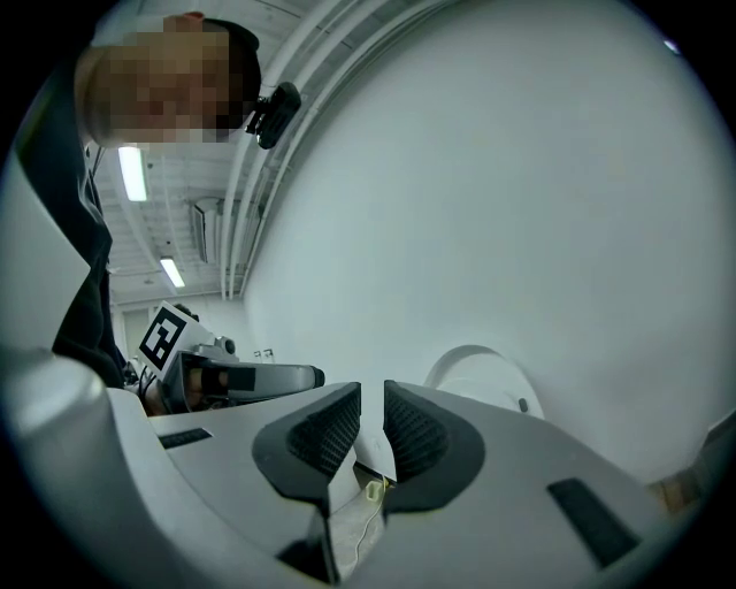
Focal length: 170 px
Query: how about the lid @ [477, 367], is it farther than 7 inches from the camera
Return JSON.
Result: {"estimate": true}
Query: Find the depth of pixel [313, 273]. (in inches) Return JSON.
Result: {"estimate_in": 44.1}
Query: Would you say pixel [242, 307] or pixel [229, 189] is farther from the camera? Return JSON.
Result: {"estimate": "pixel [242, 307]"}
